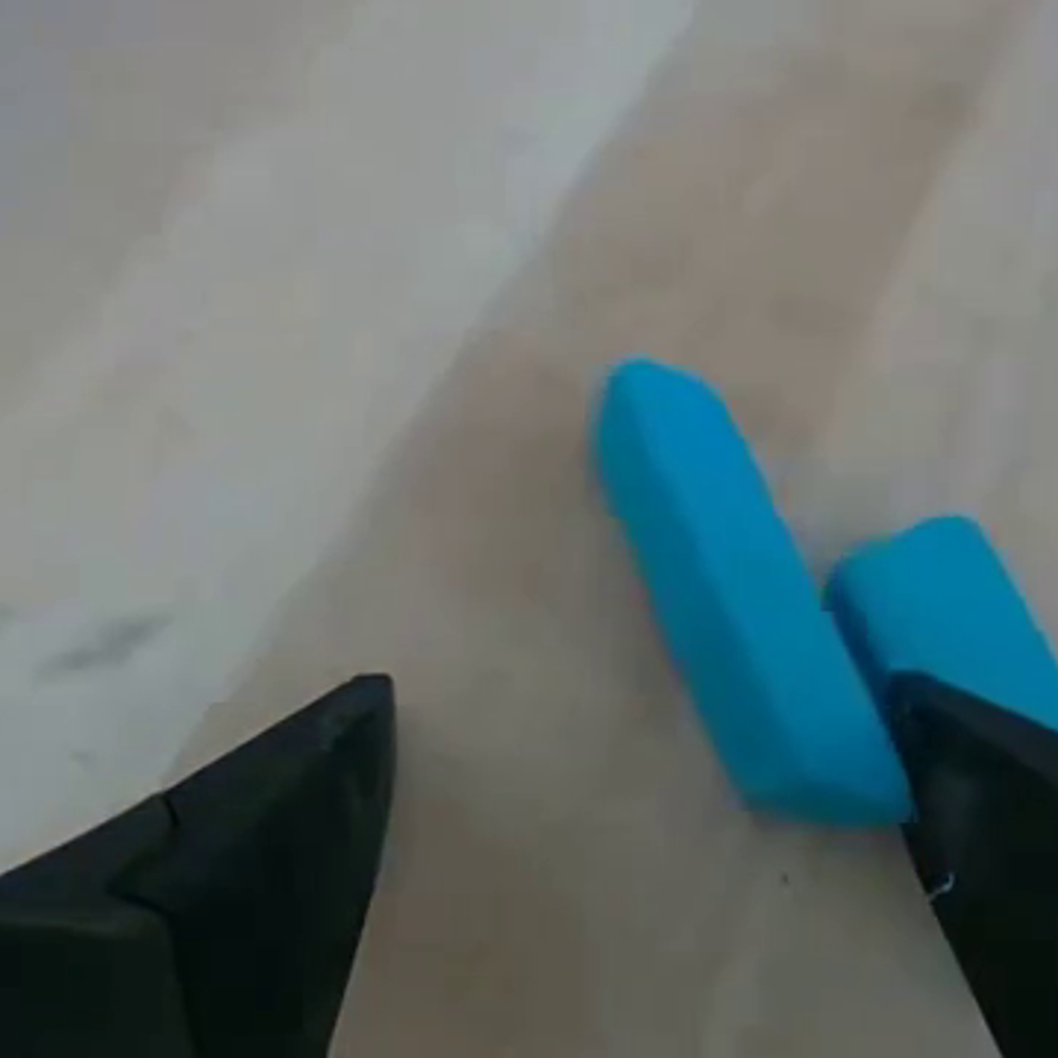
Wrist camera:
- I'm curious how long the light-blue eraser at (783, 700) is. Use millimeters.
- approximately 57 mm
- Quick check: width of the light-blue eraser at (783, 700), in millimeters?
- approximately 18 mm
